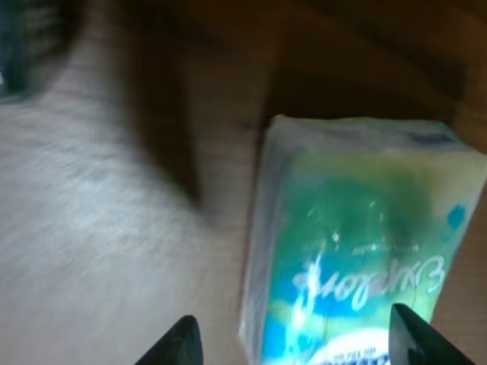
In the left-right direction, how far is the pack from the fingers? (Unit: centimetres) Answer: Right: 1.7cm.
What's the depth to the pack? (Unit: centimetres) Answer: Approx. 9.1cm.
